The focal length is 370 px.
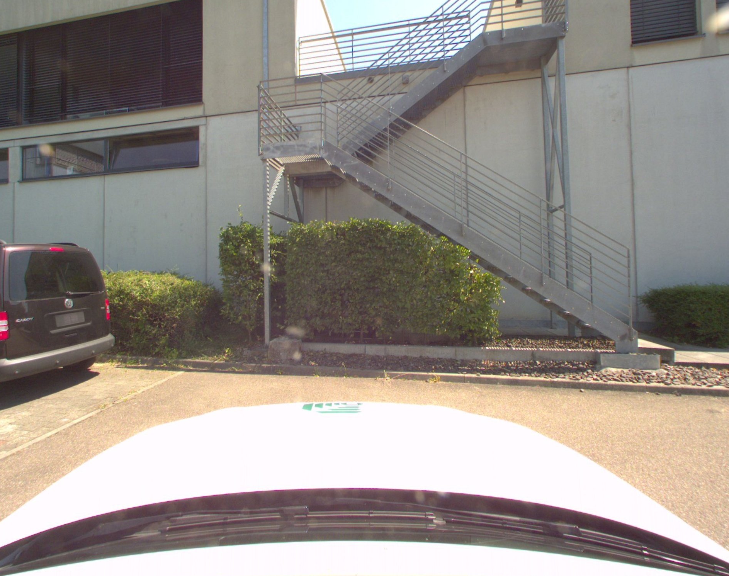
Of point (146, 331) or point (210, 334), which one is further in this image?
point (210, 334)

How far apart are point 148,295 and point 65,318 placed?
158 cm

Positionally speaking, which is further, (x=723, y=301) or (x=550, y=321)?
(x=550, y=321)

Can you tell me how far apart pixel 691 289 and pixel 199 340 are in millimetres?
7696

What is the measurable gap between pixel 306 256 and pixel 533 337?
380 cm

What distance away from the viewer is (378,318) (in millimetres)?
5811

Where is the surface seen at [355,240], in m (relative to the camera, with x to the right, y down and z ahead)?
(-0.16, -0.71, 5.58)

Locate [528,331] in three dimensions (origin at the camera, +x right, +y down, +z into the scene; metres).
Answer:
(2.83, 0.73, 6.97)

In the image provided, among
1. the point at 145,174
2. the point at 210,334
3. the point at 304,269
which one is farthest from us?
the point at 145,174

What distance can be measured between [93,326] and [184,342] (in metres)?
1.43

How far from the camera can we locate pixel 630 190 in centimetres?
732

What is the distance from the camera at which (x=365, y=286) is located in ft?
18.6

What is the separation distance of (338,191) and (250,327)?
11.0 feet

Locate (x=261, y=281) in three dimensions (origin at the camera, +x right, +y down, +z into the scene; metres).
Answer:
(-1.90, -0.12, 6.67)

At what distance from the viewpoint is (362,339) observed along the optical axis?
6.16 metres

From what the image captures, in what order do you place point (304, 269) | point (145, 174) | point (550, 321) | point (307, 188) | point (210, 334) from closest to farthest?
point (304, 269)
point (210, 334)
point (550, 321)
point (307, 188)
point (145, 174)

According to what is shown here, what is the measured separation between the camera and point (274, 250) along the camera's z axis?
6.70 metres

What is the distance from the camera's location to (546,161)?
23.7 ft

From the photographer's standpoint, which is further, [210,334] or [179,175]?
[179,175]

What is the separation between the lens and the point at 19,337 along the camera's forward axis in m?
3.84

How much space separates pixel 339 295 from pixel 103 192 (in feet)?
23.3

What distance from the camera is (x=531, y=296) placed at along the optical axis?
6.37m

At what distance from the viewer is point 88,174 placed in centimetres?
878
